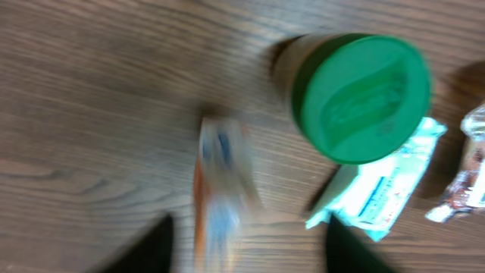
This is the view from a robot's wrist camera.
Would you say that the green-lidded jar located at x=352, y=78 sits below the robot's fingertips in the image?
No
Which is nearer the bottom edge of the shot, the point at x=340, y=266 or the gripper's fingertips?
The point at x=340, y=266
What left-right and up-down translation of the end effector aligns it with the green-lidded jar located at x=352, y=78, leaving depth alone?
5.2 cm right; 4.6 cm up
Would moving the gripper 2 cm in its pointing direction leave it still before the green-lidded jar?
Yes
